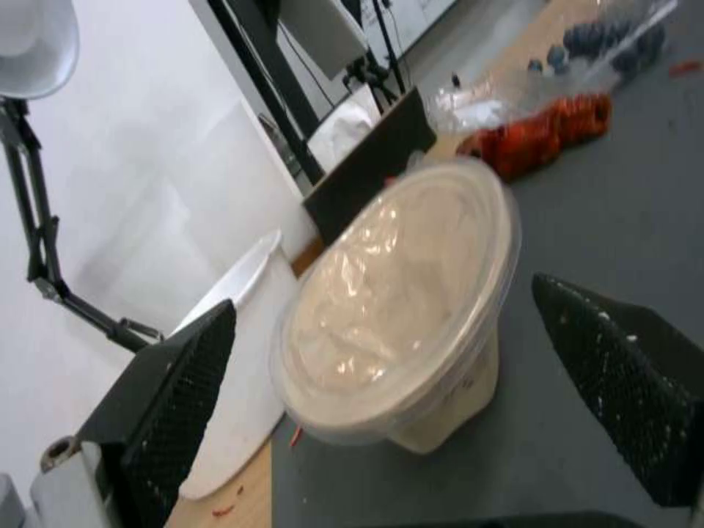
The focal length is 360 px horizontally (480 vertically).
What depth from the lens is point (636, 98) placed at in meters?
0.275

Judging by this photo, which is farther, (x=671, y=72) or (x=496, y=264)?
(x=671, y=72)

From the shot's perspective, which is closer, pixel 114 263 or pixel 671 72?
pixel 671 72

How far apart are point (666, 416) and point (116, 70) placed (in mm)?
679

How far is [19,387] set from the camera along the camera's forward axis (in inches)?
22.60

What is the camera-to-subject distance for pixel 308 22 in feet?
4.048

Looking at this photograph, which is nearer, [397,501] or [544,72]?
[397,501]

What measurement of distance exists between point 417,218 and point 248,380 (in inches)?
6.59

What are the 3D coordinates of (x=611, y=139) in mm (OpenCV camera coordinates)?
(194, -70, 263)

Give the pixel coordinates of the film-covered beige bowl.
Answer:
[400, 301]

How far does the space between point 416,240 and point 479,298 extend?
12.9 centimetres

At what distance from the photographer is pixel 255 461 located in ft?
0.998

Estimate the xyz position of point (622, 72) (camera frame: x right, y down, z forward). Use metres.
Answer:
(0.227, -0.121, 0.295)

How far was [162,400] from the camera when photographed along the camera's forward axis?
7.8 centimetres

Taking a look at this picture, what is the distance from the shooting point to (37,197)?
1.382ft

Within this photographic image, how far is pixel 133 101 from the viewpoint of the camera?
554 mm

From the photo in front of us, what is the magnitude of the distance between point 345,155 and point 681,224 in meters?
0.468

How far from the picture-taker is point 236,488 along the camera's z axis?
0.297 meters
